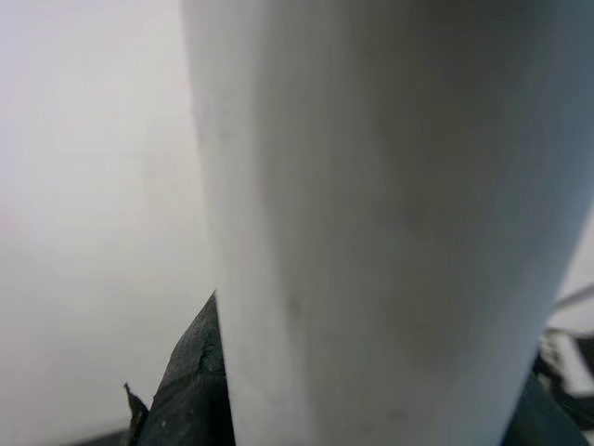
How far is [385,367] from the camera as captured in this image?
0.068 m

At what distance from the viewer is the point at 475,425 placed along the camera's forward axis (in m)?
0.064

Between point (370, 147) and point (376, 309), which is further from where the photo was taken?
point (370, 147)

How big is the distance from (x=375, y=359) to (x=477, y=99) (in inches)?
3.10

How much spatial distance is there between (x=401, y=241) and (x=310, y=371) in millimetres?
41

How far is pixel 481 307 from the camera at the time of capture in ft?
0.316

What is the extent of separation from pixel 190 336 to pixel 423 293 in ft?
0.157

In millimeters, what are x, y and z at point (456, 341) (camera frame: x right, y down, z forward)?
(30, 23, 73)

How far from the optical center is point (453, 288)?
0.284 feet

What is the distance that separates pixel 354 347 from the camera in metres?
0.071

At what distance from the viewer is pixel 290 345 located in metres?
0.077

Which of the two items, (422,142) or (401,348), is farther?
(422,142)

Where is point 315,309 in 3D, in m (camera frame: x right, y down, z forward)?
(0.003, 0.019, 0.081)

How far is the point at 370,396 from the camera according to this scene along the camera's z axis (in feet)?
0.218

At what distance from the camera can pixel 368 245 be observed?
9.5 cm

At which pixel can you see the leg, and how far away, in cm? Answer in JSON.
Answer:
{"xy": [391, 224], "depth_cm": 9.9}

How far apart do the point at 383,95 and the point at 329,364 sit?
3.02 inches
